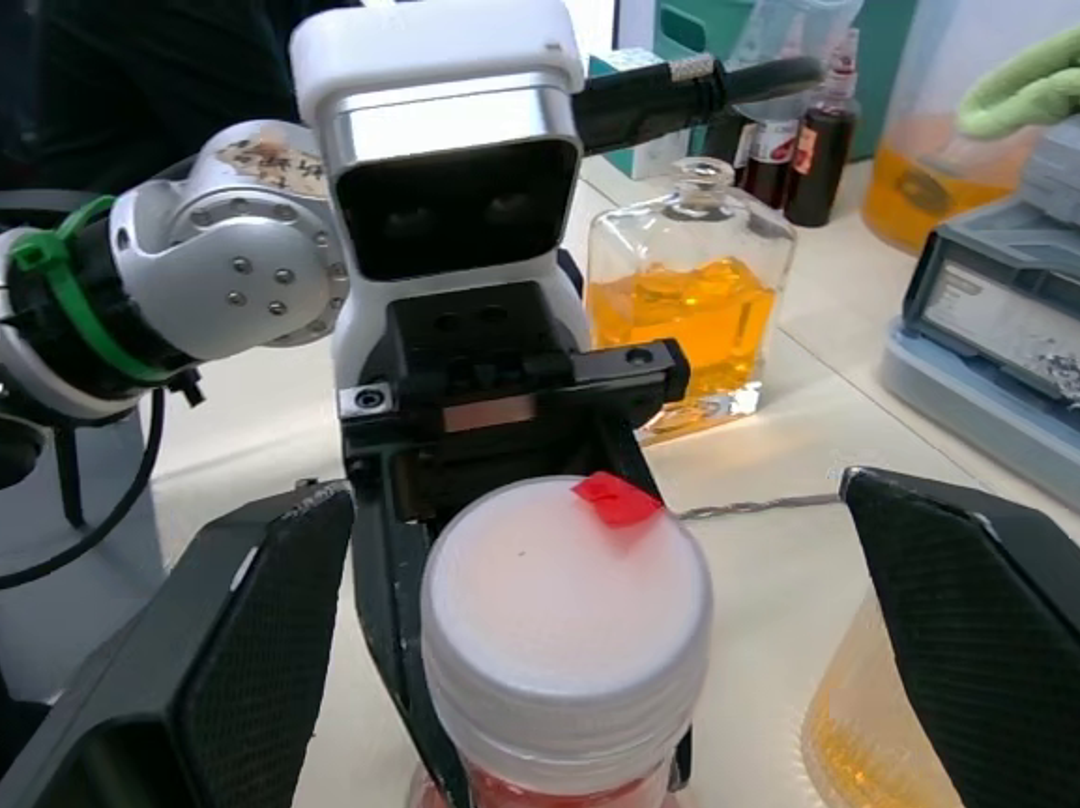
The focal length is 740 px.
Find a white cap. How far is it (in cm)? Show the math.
Pixel: (564, 625)
Edges: (566, 477), (566, 793)
Apparent span = 793 - 477 = 316 px
True span ≈ 4.0 cm
Depth = focal length · true span / apparent span = 740 · 4.0 / 316 = 9.4 cm
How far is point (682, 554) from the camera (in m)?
0.093
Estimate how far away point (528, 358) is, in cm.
15.4
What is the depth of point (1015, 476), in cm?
39.0
